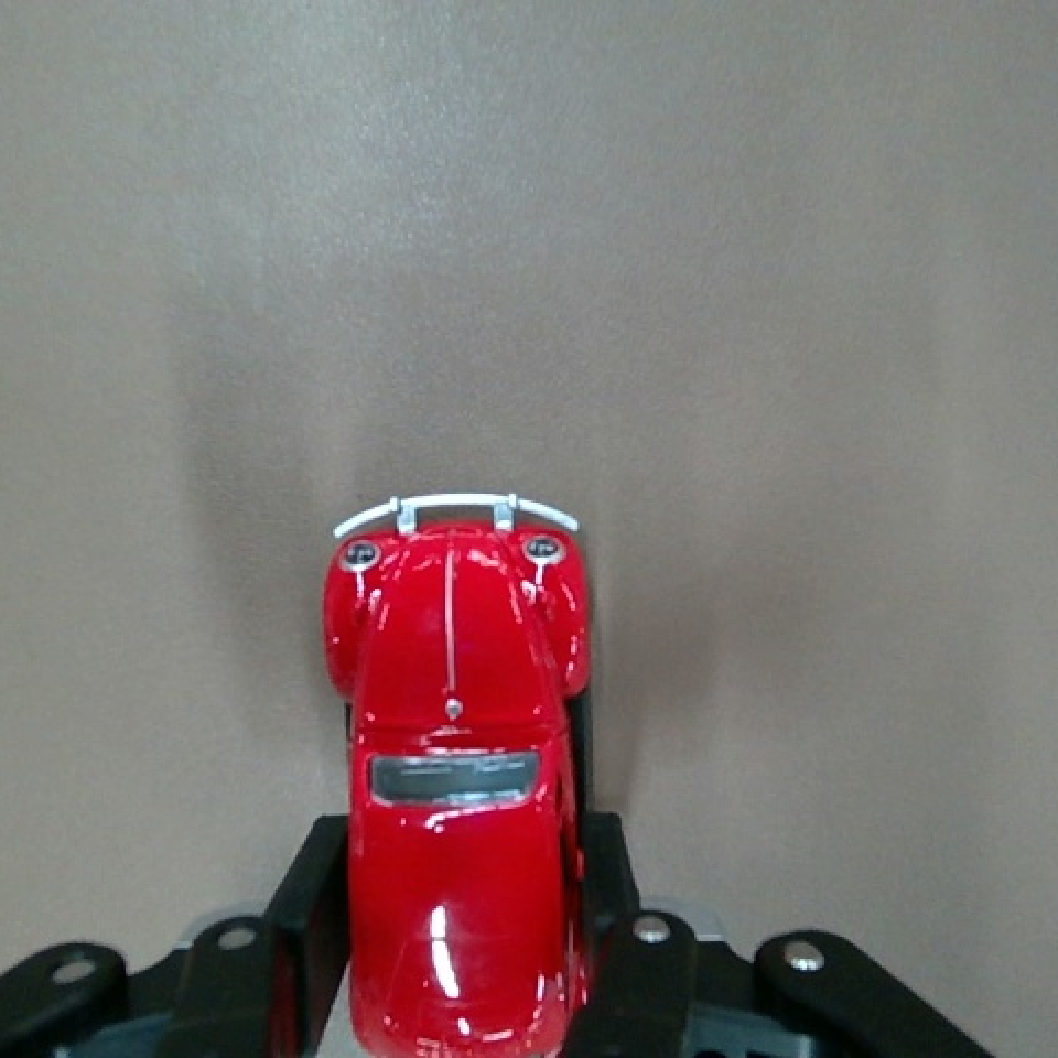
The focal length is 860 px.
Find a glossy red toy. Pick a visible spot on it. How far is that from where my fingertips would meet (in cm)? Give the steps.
Where the fingertips would meet: at (469, 861), depth ≈ 16.4 cm
Glossy red toy: at (455, 618), depth ≈ 14.0 cm
Ahead = object depth − fingertip depth = 14.0 − 16.4 = -2.4 cm
Right of the fingertips ≈ -0.1 cm
Down from the fingertips ≈ -4.9 cm
Distance = √(ahead² + right² + down²) = √((-2.4)² + (-0.1)² + (-4.9)²) = 5.5 cm
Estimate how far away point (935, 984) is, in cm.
17.0
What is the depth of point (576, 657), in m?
0.150
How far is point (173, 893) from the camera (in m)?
0.167
